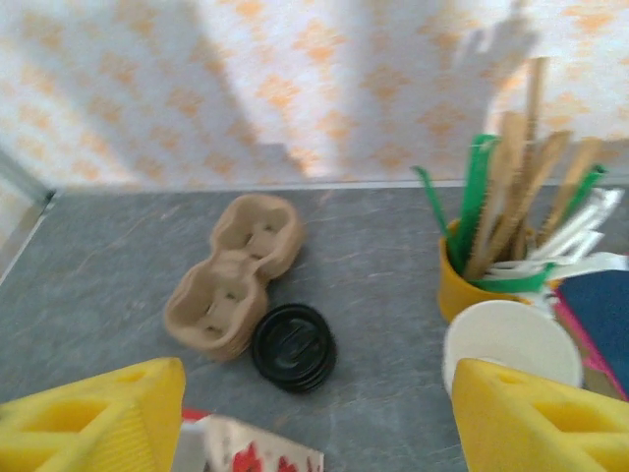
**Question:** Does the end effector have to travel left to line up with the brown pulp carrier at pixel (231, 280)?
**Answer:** Yes.

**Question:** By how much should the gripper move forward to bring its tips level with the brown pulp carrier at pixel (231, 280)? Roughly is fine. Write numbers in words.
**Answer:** Three hundred thirty millimetres.

